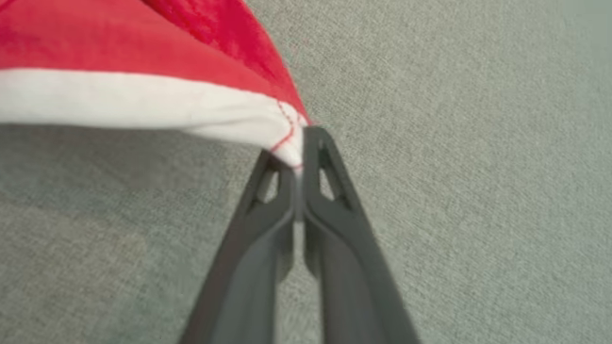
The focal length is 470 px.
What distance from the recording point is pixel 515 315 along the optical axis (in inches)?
8.91

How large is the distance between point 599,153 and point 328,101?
0.214 metres

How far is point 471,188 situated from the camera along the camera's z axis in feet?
0.753

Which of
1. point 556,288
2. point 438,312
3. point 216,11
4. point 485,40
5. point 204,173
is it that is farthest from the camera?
point 485,40

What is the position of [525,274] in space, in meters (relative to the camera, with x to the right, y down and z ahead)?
(0.105, 0.048, 0.236)

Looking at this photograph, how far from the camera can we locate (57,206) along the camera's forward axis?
135mm

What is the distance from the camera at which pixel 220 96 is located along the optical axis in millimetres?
107

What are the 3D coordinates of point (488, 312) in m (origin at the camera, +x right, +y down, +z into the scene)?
(0.080, 0.060, 0.217)

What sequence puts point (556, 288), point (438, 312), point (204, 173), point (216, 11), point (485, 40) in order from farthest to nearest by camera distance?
point (485, 40) > point (556, 288) > point (438, 312) > point (204, 173) > point (216, 11)

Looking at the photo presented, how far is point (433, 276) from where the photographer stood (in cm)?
20.4

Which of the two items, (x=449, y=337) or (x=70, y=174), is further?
(x=449, y=337)

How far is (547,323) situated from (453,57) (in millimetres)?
138

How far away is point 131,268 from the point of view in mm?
144

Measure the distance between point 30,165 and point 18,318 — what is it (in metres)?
0.042

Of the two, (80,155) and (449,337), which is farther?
(449,337)

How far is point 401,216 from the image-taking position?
0.202 m

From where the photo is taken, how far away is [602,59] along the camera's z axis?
35.9 centimetres

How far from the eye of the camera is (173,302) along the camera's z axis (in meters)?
0.149

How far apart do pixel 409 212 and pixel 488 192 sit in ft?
0.182

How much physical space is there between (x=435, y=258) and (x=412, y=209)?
0.022m

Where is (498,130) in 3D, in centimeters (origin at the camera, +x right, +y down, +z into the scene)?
(10.2, -2.2, 25.2)

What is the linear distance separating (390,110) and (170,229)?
112 mm
